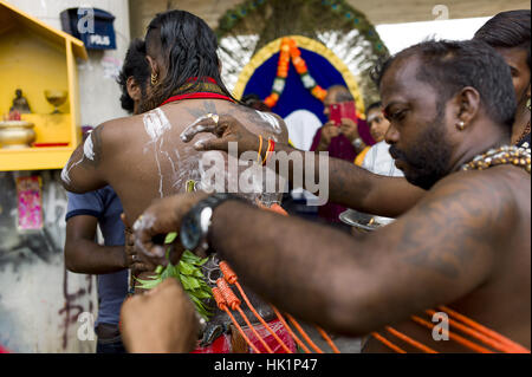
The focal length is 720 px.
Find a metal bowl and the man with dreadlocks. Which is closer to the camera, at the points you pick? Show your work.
Metal bowl: at (363, 220), depth ≈ 197.0 cm
Man with dreadlocks: at (163, 119), depth ≈ 166.5 cm
Comparison: 166.5 < 197.0
Closer: man with dreadlocks
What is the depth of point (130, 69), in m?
2.04
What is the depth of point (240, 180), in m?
1.71
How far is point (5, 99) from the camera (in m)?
2.92
